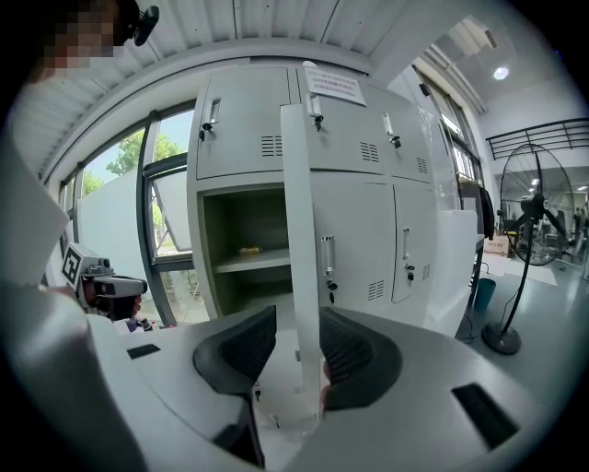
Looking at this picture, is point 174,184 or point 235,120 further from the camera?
point 174,184

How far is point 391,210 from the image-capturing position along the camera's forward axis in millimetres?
398

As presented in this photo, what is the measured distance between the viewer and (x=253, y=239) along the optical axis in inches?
28.50

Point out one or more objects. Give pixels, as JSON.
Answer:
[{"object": "door", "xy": [299, 230]}]

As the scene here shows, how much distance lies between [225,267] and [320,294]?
0.282m

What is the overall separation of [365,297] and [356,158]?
0.436m

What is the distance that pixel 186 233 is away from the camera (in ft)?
3.391

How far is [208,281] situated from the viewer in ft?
1.075

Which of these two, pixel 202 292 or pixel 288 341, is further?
pixel 288 341

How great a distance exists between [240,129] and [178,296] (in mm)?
1556

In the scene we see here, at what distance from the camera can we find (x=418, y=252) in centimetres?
43.6

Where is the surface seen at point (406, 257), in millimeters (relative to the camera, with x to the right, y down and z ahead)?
(397, 75, 422)

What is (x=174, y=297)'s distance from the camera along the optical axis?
3.503 ft

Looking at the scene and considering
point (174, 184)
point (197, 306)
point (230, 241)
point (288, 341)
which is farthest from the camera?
point (197, 306)

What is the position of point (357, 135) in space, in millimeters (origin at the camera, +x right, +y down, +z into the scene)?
(193, -320, 360)

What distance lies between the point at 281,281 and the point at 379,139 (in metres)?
0.795

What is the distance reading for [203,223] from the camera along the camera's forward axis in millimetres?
329

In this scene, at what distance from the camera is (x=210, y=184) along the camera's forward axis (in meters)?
0.310
